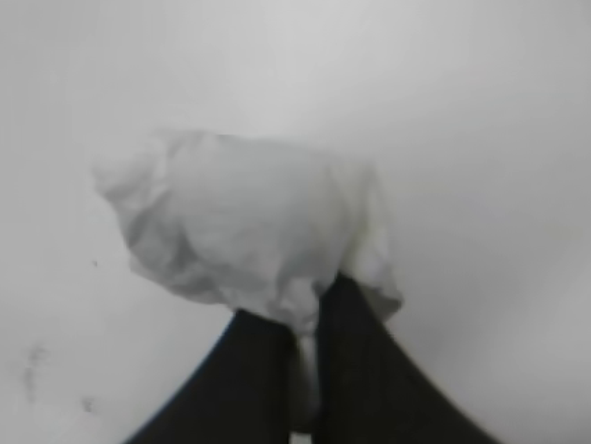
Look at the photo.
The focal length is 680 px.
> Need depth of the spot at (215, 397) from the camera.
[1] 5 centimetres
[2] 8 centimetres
2
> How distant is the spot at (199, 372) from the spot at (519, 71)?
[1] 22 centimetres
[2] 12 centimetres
2
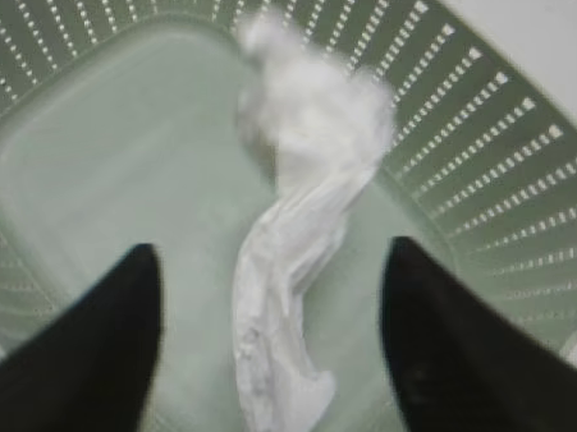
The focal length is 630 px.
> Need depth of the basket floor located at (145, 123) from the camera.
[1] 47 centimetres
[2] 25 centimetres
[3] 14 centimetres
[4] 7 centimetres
2
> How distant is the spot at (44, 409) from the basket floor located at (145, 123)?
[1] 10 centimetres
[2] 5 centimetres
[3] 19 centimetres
3
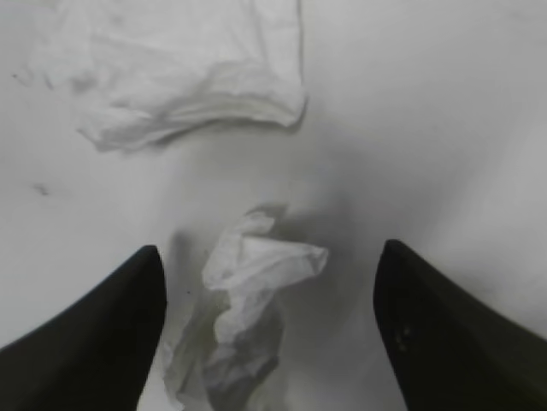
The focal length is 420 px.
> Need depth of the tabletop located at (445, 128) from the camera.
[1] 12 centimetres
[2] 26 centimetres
1
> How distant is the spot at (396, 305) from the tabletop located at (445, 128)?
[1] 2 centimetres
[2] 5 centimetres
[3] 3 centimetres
2
